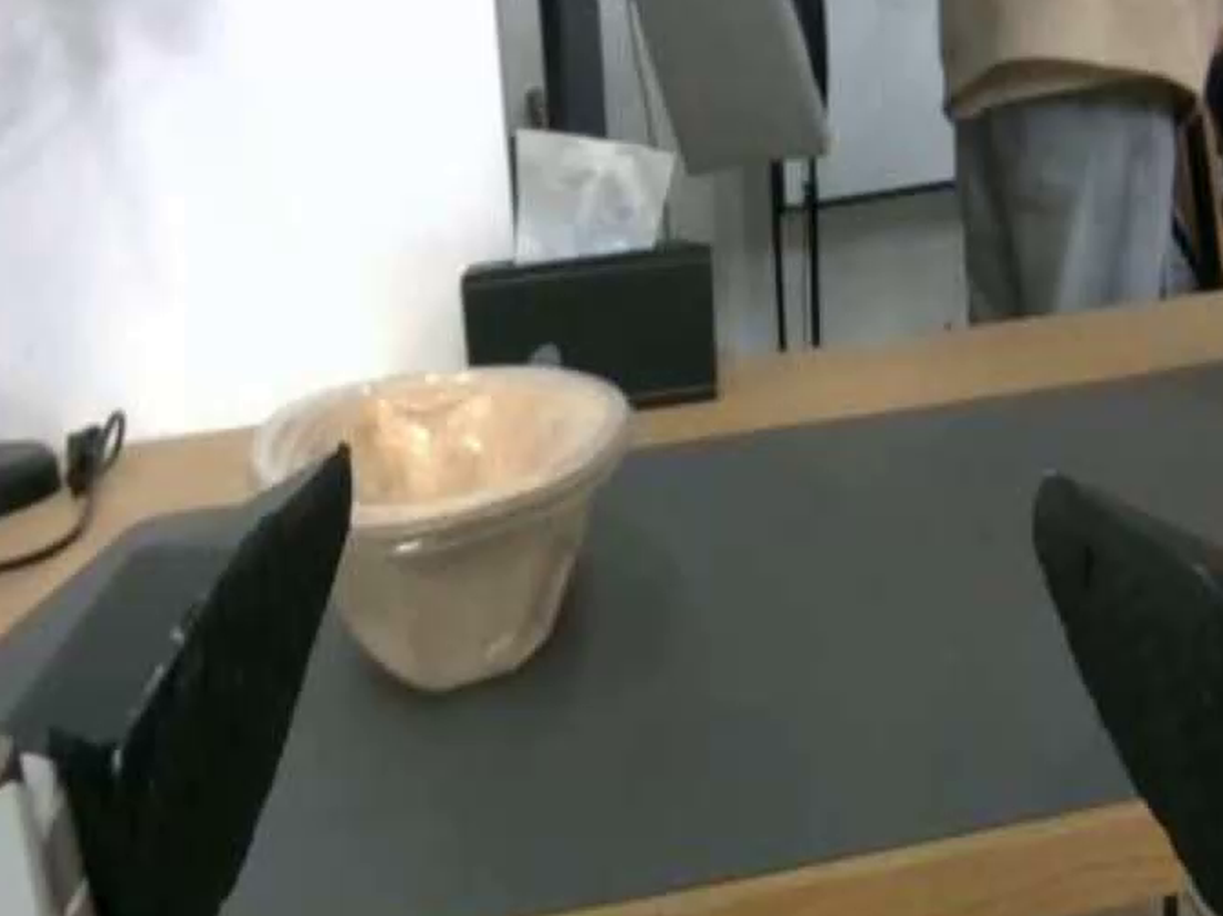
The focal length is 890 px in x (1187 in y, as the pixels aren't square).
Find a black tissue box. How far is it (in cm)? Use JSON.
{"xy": [625, 316], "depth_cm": 70.1}
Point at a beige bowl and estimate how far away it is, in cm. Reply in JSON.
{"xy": [473, 504], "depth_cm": 28.1}
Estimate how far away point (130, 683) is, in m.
0.081
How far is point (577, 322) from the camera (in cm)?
69.8
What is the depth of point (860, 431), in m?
0.587
